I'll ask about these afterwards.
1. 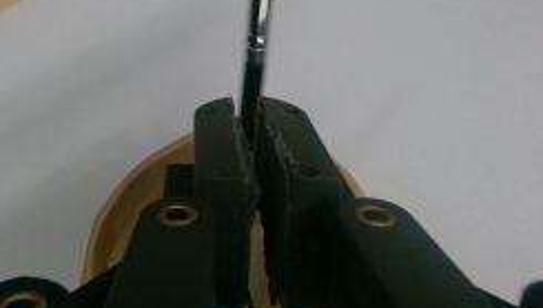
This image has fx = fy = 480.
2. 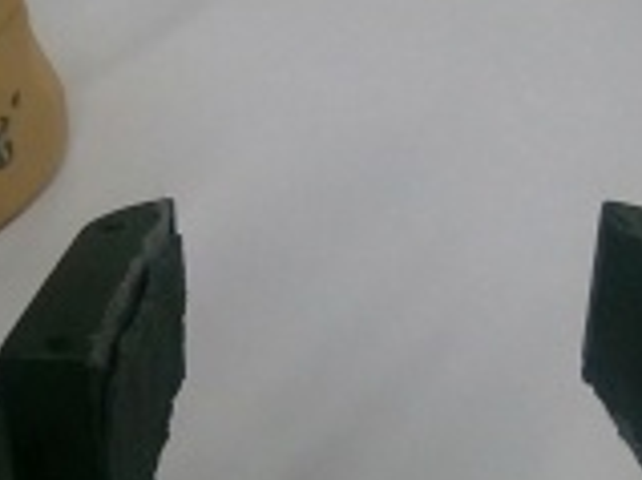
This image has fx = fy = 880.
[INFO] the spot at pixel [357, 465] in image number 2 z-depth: 20.1 cm.
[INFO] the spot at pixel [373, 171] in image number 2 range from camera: 24.7 cm.
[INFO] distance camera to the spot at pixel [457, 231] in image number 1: 22.3 cm.
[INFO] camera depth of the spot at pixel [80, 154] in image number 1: 20.6 cm.
